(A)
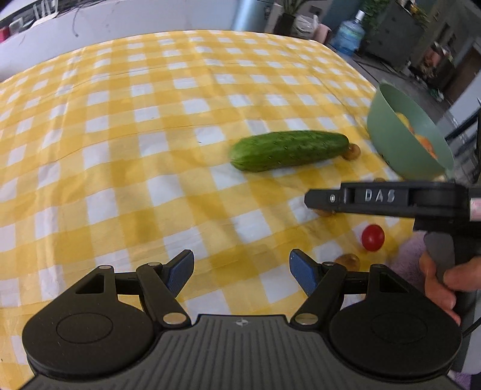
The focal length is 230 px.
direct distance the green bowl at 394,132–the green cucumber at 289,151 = 18 cm.
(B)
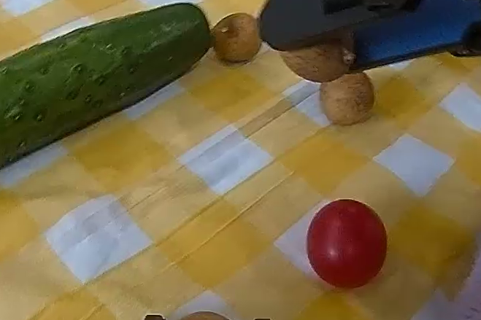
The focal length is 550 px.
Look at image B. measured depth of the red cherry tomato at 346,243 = 17 cm.
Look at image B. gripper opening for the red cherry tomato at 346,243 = 3 cm.
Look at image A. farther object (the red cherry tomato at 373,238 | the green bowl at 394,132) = The green bowl.
